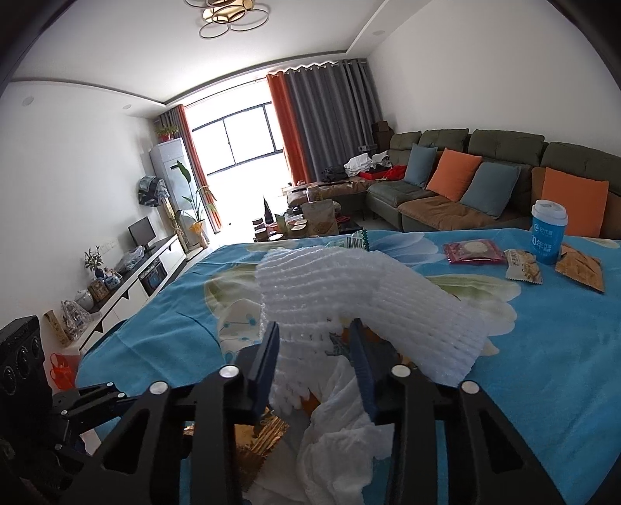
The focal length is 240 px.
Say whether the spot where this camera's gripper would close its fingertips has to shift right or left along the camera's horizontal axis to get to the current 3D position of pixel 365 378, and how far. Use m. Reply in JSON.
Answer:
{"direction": "right", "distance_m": 0.018}

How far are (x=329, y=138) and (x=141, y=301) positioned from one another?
10.999ft

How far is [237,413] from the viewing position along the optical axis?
64mm

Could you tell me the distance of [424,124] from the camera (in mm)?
2189

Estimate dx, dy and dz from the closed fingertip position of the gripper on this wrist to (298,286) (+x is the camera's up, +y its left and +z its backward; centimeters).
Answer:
(2.6, 1.0, -1.9)

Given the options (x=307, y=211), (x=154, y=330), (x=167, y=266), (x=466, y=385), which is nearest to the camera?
(x=466, y=385)

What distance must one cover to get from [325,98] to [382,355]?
3.947 meters

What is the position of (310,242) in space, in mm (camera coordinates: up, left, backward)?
(48, 4, -429)

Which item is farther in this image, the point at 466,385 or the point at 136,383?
the point at 136,383

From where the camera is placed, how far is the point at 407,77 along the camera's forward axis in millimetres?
2049

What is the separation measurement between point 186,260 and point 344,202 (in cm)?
210.6

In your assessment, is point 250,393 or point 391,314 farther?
point 391,314

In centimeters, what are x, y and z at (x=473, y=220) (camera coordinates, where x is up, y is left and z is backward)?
(26.2, -87.1, -106.1)

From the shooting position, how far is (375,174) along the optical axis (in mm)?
2422

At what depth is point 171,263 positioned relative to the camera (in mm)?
2434

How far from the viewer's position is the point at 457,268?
257 mm

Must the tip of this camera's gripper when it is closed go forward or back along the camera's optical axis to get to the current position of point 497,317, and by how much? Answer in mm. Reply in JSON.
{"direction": "forward", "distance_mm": 44}

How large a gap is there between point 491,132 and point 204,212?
12.157ft

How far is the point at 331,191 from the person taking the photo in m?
2.222

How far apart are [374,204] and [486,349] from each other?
2170mm

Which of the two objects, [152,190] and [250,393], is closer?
[250,393]

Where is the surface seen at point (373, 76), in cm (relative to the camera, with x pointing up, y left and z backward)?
(307.4, -97.2, -280.2)

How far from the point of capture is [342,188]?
2290 mm

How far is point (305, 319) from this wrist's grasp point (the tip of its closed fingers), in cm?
1.2

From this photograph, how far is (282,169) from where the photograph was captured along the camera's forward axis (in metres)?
3.841

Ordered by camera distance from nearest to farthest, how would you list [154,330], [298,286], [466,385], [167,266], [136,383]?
1. [466,385]
2. [298,286]
3. [136,383]
4. [154,330]
5. [167,266]

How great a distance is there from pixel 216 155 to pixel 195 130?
0.635 metres
